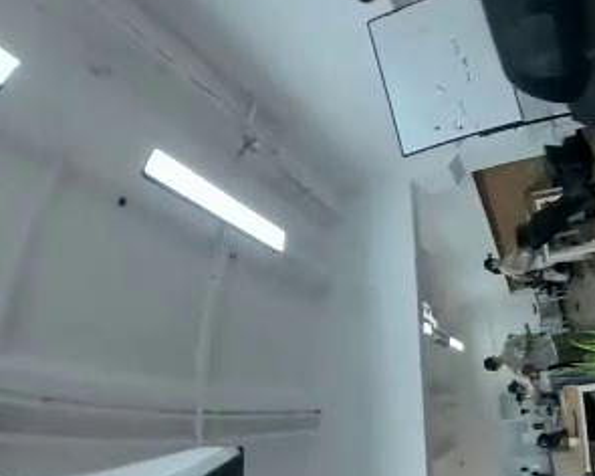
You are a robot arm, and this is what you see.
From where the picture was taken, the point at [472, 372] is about 5.298 m away.
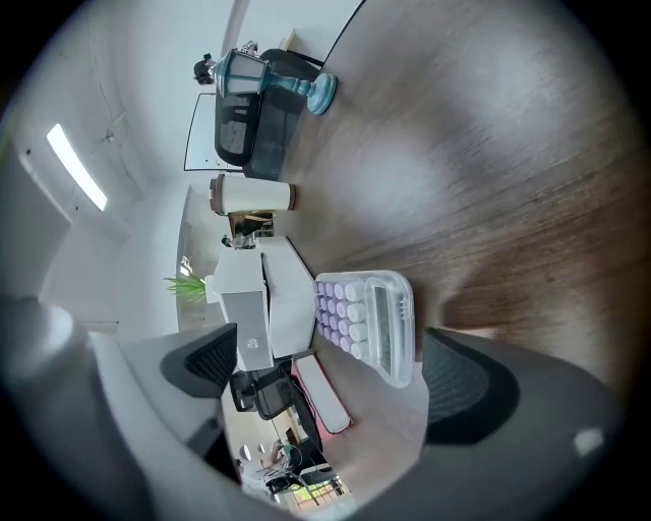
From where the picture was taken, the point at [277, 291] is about 0.227 m away.
